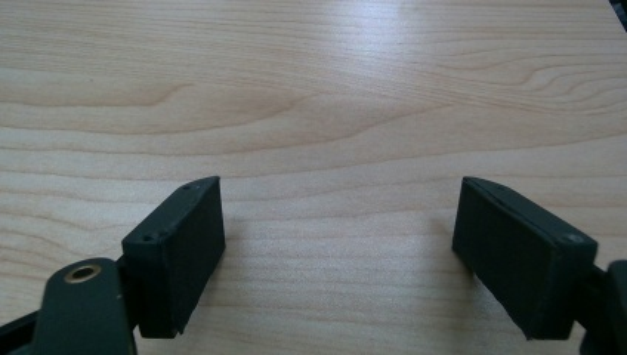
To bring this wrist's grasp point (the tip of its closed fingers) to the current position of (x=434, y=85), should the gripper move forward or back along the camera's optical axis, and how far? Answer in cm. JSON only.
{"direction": "forward", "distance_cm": 2.6}

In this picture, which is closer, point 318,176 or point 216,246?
point 216,246

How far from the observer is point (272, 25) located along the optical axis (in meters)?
0.156

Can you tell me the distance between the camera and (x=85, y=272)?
0.200 feet

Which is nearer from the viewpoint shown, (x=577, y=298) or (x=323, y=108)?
(x=577, y=298)

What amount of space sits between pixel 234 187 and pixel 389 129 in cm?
6.4

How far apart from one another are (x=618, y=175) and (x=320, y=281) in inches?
4.59

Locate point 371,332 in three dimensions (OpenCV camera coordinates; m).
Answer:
(0.017, 0.045, 0.092)

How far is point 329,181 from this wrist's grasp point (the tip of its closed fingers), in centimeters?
0.7

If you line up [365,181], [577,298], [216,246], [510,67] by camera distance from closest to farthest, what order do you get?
[577,298] < [216,246] < [365,181] < [510,67]

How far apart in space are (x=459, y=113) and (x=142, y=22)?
15.5cm

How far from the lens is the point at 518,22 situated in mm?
158

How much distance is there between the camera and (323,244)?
0.343ft

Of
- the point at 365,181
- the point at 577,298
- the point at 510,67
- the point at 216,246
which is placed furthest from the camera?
the point at 510,67

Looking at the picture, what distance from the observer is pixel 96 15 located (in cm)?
16.0

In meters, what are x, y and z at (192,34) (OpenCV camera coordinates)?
(-0.057, -0.068, 0.153)

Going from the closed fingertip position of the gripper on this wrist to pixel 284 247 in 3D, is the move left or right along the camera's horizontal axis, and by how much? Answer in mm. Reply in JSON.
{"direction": "left", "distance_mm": 18}

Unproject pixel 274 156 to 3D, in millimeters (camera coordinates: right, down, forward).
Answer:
(-14, -8, 121)

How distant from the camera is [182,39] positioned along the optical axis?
152 millimetres

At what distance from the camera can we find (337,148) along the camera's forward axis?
0.123 metres

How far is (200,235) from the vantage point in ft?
0.246

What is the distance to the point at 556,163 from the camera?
0.393 feet

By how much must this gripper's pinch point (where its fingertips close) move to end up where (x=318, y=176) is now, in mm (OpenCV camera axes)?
(-7, -7, 4)

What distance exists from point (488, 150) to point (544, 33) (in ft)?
0.265

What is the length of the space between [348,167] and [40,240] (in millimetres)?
106

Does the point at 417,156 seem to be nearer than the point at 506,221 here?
No

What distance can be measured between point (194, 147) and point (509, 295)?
10.9 cm
